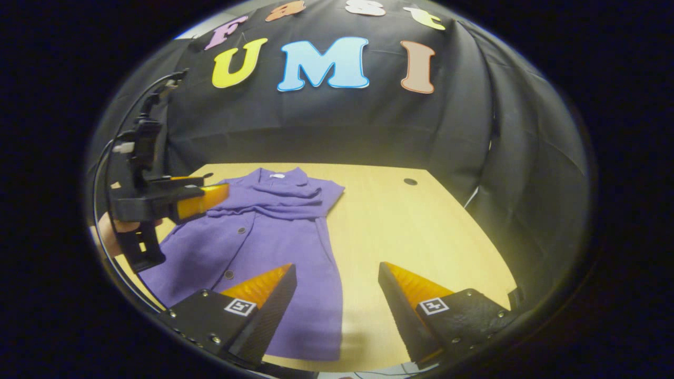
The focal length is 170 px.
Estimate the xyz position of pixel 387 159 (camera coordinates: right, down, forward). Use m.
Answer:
(0.212, -0.167, 0.688)

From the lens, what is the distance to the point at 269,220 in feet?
1.188

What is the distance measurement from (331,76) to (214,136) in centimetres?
62.3

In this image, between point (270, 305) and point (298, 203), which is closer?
point (270, 305)

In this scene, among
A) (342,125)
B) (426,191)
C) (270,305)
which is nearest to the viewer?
(270,305)

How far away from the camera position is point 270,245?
299 millimetres

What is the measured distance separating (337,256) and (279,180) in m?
0.388

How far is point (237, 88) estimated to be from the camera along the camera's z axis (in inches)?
19.51

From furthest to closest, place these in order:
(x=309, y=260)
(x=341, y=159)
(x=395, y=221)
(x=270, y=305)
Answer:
(x=341, y=159) > (x=395, y=221) > (x=309, y=260) > (x=270, y=305)

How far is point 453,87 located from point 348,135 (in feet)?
1.787

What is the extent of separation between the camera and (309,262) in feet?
0.884

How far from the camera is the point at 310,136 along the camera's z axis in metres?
0.634

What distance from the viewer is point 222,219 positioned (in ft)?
1.123

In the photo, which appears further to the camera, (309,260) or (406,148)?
(406,148)

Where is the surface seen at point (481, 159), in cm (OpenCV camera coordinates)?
(63.8, -17.4, 53.7)

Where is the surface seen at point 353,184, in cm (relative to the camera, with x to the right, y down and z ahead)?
(4.9, -3.6, 55.0)

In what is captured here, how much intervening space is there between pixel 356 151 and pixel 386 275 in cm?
61.6

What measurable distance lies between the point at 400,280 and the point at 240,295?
11.5cm

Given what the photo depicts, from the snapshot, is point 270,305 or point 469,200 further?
point 469,200

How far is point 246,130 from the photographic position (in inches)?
24.15

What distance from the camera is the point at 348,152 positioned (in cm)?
67.6

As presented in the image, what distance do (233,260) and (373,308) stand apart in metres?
0.260

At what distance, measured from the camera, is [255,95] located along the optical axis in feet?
1.721
